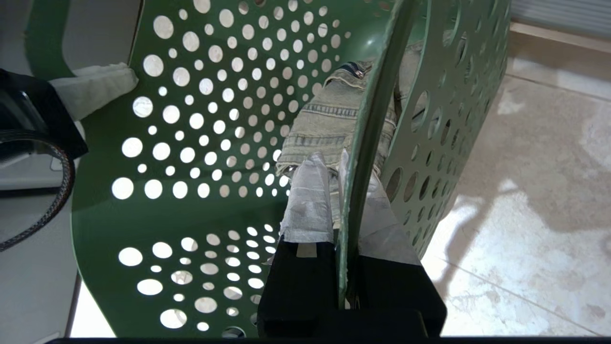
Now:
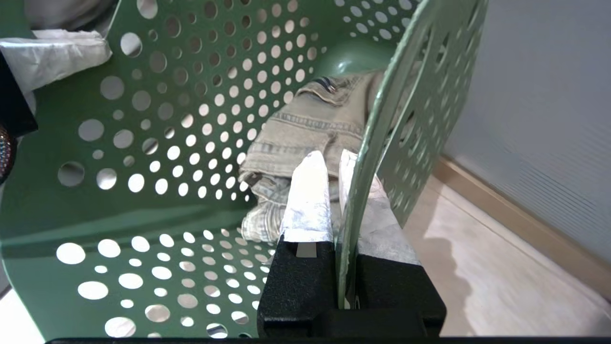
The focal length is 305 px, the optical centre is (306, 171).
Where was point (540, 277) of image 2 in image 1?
out of view
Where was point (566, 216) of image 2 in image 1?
out of view
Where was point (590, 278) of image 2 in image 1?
out of view
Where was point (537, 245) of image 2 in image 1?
out of view
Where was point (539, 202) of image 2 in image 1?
out of view
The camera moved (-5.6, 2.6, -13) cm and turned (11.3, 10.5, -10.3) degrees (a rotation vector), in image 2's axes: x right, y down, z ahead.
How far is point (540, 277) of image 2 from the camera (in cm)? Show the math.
Match in image 1: out of view, so can't triangulate
Depth by eye ~ 62.9 cm
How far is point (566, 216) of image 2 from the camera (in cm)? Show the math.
Match in image 1: out of view, so can't triangulate
Depth by eye ~ 61.1 cm
